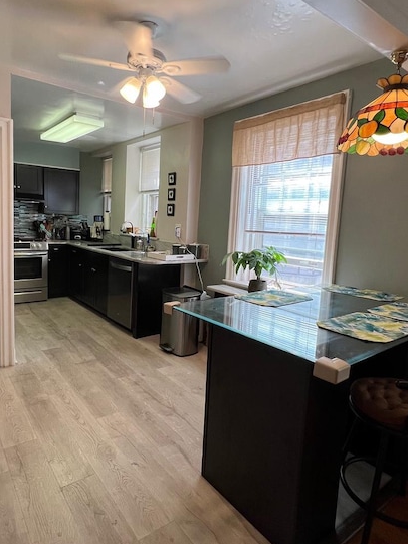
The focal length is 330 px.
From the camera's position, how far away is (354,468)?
211 centimetres

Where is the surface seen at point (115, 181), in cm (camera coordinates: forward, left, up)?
(532, 148, 150)

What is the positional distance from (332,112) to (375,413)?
2222mm

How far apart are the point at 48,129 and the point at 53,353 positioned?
312 cm

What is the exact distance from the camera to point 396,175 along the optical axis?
2.45 m

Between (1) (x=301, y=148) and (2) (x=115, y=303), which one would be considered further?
(2) (x=115, y=303)

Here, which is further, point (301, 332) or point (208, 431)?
point (208, 431)

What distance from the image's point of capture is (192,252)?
13.2 ft

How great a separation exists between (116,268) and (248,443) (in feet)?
9.31

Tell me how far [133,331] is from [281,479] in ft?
8.36

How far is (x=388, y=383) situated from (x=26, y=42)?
120 inches

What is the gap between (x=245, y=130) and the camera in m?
3.40

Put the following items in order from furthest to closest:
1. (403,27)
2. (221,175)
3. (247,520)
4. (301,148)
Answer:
1. (221,175)
2. (301,148)
3. (247,520)
4. (403,27)

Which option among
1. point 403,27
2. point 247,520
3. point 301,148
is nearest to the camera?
point 403,27

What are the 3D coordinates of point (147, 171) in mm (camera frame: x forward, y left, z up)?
(5036, 899, 1570)

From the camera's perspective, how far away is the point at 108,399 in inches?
99.8

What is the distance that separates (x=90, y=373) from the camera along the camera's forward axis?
292 centimetres

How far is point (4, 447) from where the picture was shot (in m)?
1.94

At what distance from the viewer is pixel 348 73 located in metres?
2.60

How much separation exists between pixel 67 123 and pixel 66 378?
2.81 metres

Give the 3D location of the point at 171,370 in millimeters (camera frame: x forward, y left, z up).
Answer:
(3110, 318, -893)

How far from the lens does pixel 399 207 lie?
2.45 m

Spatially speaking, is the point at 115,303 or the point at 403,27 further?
the point at 115,303
